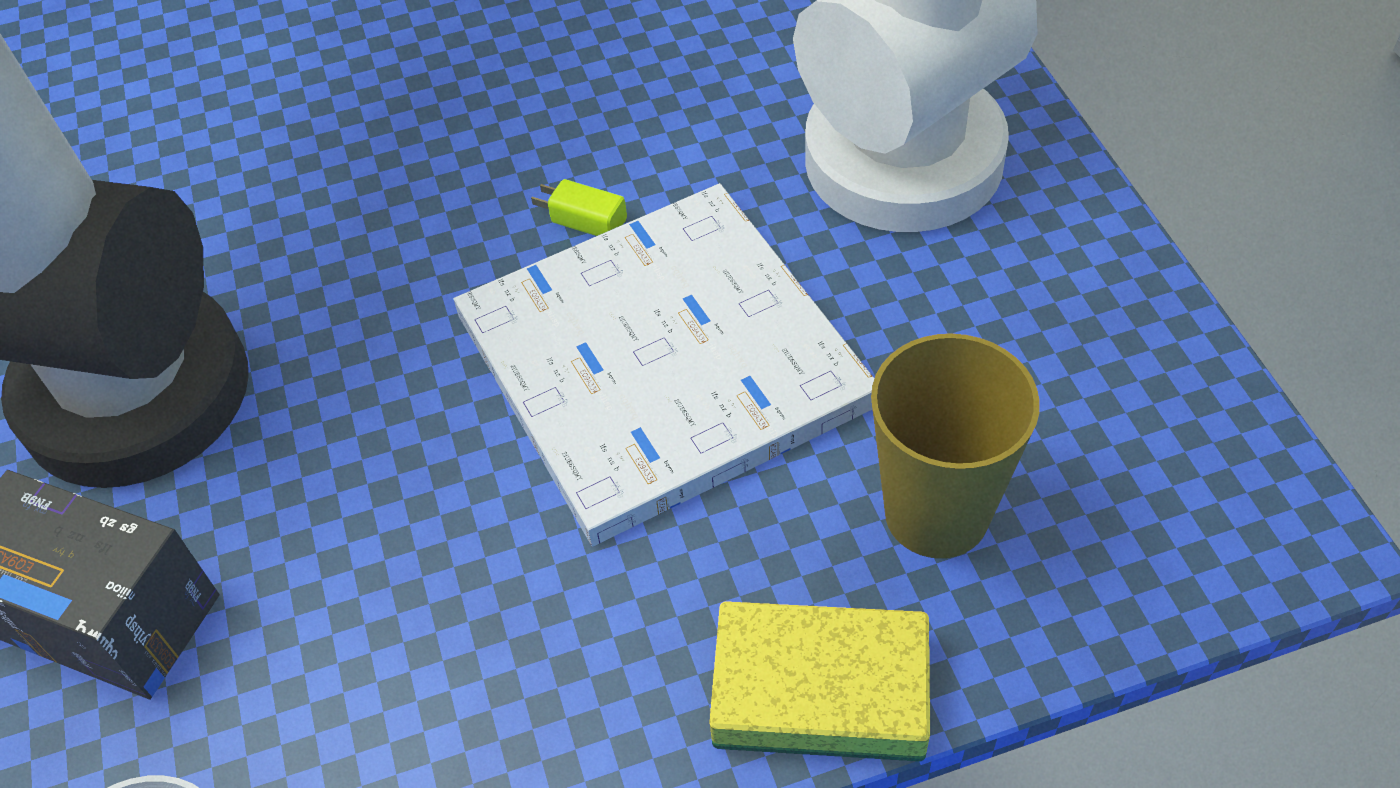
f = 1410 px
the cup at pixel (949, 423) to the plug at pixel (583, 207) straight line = 0.30 m
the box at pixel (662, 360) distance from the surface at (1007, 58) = 0.29 m
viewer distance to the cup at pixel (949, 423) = 0.79 m
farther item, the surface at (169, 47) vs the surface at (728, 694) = The surface at (169, 47)
